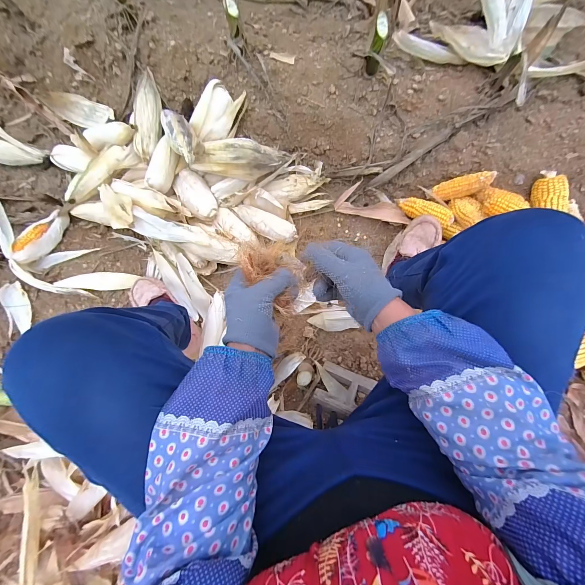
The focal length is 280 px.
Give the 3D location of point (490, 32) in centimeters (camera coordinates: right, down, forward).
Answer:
(44.1, -57.8, 62.7)

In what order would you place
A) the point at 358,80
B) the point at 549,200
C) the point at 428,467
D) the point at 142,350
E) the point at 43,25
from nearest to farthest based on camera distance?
the point at 428,467 → the point at 142,350 → the point at 549,200 → the point at 358,80 → the point at 43,25

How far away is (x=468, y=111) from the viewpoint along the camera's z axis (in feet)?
2.09

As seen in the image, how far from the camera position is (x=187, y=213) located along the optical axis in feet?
2.28

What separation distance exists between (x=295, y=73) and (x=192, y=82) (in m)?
0.27

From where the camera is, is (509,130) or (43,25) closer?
(509,130)

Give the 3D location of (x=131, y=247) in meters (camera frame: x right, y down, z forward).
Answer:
(-0.427, -0.119, 0.750)

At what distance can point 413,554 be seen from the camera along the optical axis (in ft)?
0.56

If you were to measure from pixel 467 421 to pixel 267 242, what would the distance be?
59.5 centimetres

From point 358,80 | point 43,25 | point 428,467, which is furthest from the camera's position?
point 43,25

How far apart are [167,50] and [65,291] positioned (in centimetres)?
65.8

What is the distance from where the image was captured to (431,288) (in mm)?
364

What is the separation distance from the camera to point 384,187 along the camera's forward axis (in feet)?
2.36

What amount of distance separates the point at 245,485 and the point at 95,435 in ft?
0.47

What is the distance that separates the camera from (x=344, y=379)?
628 mm

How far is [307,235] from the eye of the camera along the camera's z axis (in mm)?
740

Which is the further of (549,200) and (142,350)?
(549,200)

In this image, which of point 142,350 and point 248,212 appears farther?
point 248,212

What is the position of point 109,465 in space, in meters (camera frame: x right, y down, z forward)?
(-0.170, 0.161, 0.264)

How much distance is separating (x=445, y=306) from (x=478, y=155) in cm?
51.3

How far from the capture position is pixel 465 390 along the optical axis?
25.6cm

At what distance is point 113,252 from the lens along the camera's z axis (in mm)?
736

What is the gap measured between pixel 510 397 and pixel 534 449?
0.136 feet
